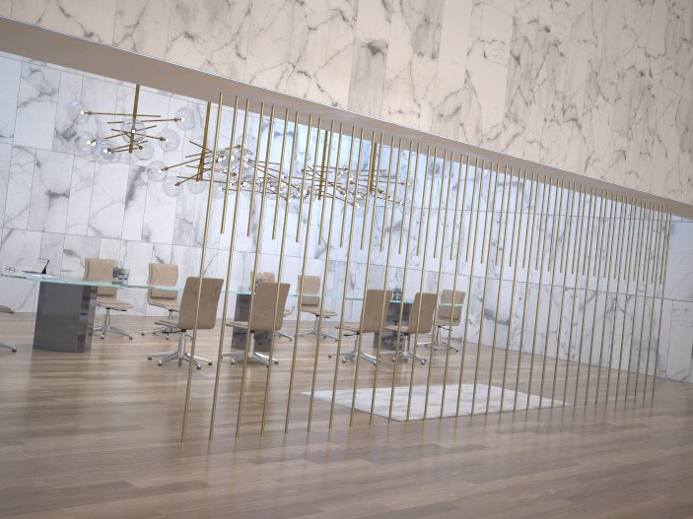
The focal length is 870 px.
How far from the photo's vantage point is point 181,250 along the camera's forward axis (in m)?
15.2

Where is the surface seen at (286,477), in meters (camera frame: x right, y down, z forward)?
(-0.37, 1.35, 5.47)

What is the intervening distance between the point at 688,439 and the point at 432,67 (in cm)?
439

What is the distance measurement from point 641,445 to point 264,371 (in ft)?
13.4

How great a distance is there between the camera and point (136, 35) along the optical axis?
524cm

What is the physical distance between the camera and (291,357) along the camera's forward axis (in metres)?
11.4

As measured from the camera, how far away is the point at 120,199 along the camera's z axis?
14.2 metres

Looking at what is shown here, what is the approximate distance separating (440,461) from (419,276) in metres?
11.3

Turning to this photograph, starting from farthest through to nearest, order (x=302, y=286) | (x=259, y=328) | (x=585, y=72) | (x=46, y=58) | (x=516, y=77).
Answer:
1. (x=259, y=328)
2. (x=585, y=72)
3. (x=516, y=77)
4. (x=302, y=286)
5. (x=46, y=58)

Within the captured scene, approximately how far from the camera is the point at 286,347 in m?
12.5

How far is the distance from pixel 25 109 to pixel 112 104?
4.87ft

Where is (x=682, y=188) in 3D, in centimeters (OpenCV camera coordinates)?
(412, -87, 1074)

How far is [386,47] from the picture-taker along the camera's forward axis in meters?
6.82

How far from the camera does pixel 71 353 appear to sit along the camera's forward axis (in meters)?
9.65

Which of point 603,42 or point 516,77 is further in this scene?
point 603,42

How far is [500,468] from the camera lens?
6379 mm

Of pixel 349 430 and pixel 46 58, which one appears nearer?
pixel 46 58

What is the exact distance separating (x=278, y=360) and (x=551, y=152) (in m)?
4.35

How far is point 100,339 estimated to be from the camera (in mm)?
11100

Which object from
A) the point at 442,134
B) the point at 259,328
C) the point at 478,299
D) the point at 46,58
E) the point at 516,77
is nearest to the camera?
the point at 46,58

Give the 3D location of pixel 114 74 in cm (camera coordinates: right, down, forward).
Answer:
(-163, -130, 608)

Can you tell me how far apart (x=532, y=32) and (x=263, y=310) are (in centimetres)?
438

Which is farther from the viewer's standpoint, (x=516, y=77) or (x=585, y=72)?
(x=585, y=72)
